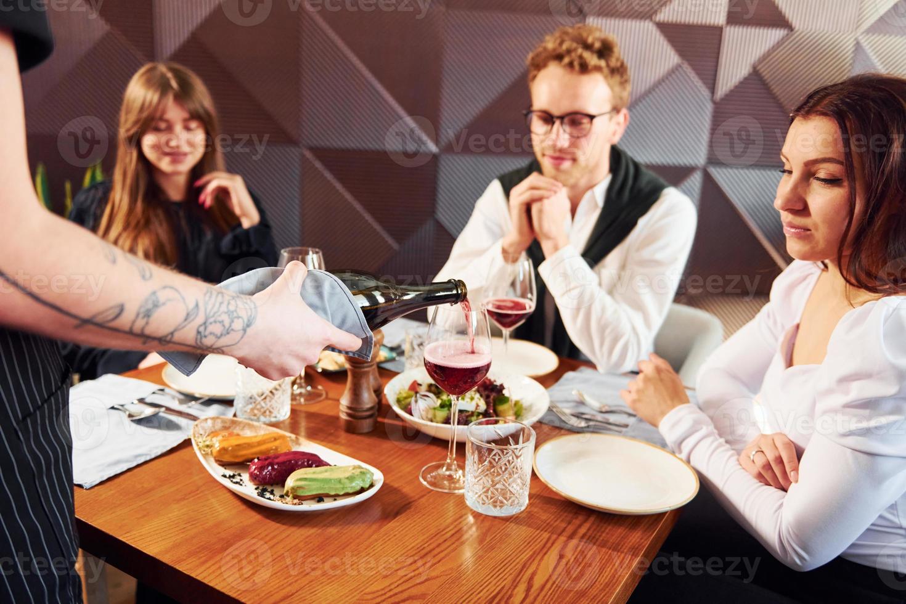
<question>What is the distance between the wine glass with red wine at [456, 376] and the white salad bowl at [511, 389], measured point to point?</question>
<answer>0.23 meters</answer>
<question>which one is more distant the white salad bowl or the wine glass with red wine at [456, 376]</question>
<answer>the white salad bowl</answer>
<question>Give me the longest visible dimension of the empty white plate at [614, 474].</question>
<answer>0.20 meters</answer>
